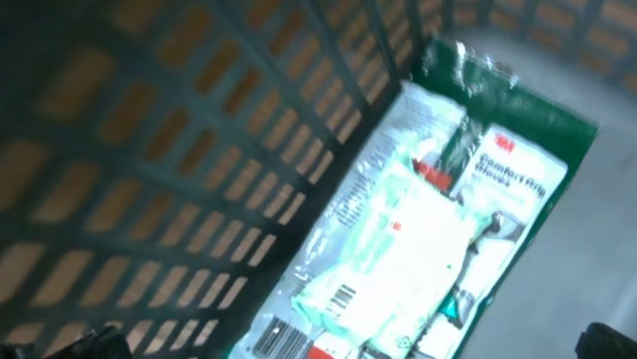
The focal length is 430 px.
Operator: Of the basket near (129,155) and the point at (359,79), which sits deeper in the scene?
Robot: The point at (359,79)
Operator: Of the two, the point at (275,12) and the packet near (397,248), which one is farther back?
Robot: The packet near (397,248)
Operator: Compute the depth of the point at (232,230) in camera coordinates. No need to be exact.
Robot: 27 centimetres
